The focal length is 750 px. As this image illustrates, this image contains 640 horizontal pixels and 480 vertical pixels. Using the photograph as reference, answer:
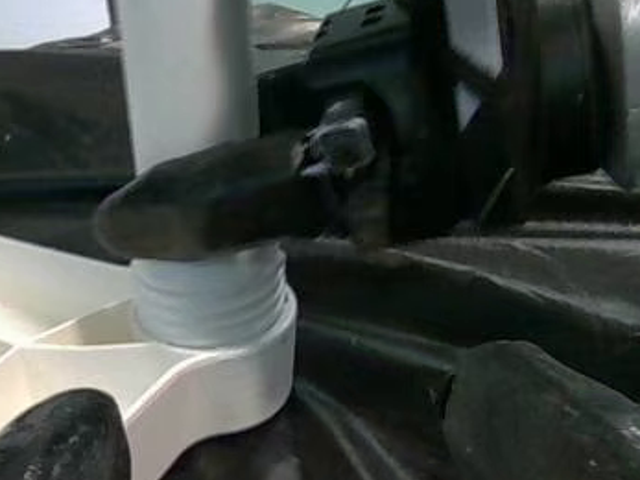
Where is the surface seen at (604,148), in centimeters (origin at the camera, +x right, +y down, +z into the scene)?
(6.9, -2.2, 19.6)

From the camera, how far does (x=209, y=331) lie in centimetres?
20.8

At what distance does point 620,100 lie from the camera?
185 millimetres

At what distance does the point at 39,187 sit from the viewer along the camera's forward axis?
0.35m

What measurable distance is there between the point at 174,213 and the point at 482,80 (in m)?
0.08

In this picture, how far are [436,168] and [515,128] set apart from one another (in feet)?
0.07

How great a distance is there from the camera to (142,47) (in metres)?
0.19

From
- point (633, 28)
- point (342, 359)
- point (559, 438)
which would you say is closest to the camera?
point (559, 438)

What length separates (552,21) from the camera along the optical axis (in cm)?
19.0

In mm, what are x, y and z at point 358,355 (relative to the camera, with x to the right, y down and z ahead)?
(13, 39, 253)

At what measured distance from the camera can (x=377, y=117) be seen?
0.19 metres

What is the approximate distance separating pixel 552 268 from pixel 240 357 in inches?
5.87

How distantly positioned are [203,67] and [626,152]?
0.335 feet

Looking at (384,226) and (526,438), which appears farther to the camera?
(384,226)

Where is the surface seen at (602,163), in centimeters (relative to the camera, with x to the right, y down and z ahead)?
(6.9, -1.8, 19.9)

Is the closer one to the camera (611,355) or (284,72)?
(284,72)

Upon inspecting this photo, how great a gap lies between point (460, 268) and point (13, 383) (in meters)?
0.17

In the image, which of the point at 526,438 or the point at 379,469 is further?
the point at 379,469

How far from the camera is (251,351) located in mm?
213

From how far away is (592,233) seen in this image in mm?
335

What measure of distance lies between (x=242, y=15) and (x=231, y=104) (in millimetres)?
21

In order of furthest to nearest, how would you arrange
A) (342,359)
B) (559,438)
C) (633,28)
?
(342,359) → (633,28) → (559,438)

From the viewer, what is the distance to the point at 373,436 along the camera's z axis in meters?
0.22
